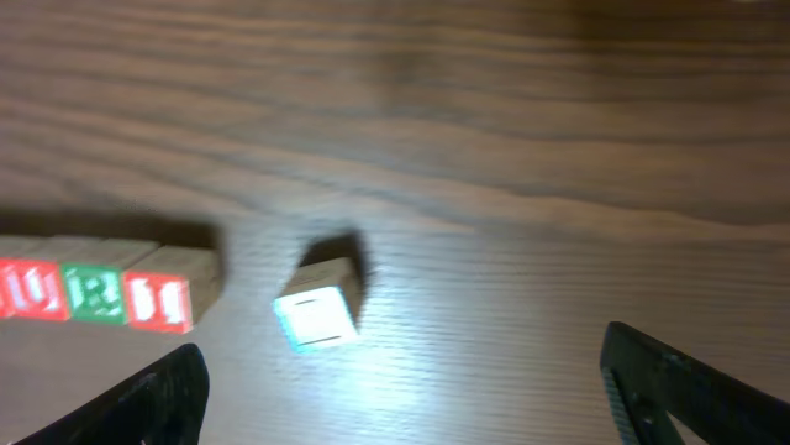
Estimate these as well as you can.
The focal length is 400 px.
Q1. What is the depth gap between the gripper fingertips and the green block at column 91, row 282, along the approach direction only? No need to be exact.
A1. approx. 8 cm

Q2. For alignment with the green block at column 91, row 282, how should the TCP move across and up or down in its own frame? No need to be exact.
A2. left by 14 cm, down by 3 cm

